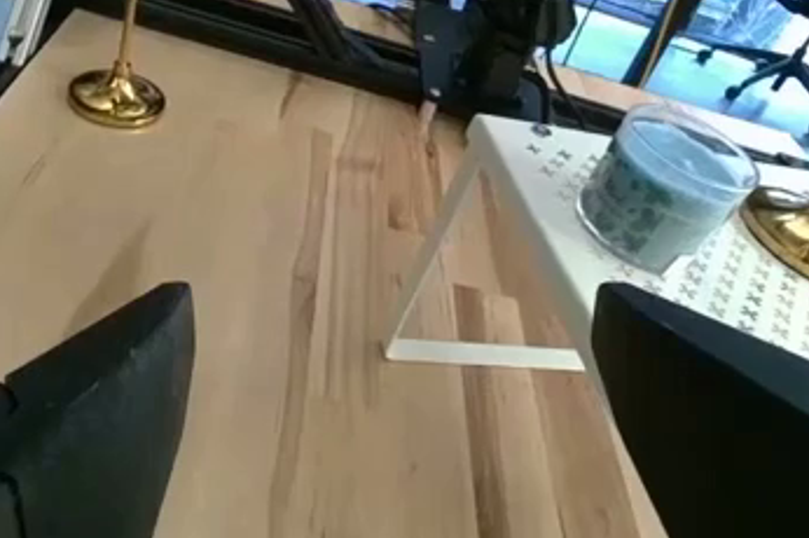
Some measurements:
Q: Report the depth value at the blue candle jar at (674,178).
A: 26.4 centimeters from the camera.
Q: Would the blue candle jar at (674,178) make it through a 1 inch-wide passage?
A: No
